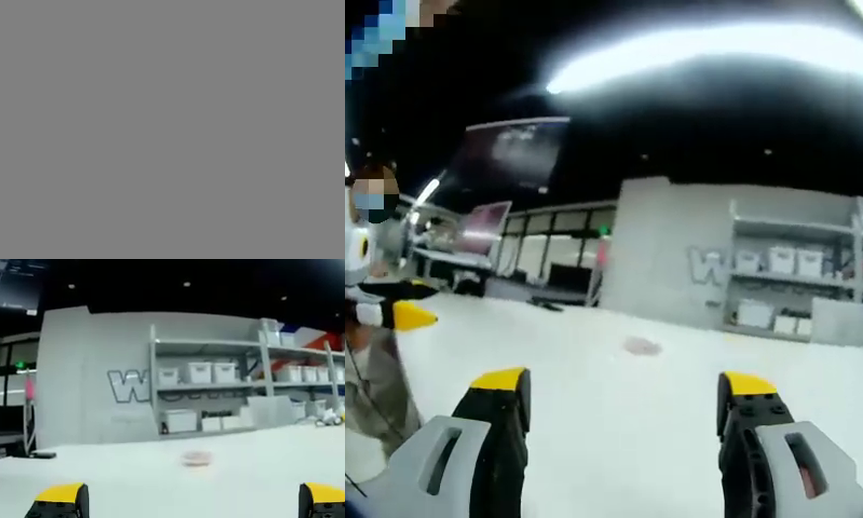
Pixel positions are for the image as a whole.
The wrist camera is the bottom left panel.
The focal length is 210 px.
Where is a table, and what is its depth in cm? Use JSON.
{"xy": [171, 484], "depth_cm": 35.6}
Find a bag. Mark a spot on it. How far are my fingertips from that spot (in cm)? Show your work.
Where the fingertips would meet: at (188, 476), depth: about 12.4 cm
Bag: at (198, 457), depth: about 57.0 cm
Ahead = object depth - fingertip depth = 57.0 - 12.4 = 44.6 cm
Right of the fingertips: about 1.7 cm
Down from the fingertips: about 12.3 cm
Straight-line distance = sqrt(ahead^2 + right^2 + down^2) = sqrt(44.6^2 + 1.7^2 + 12.3^2) = 46.3 cm
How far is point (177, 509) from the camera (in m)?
0.239
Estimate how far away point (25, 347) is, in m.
2.898
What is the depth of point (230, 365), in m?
2.690
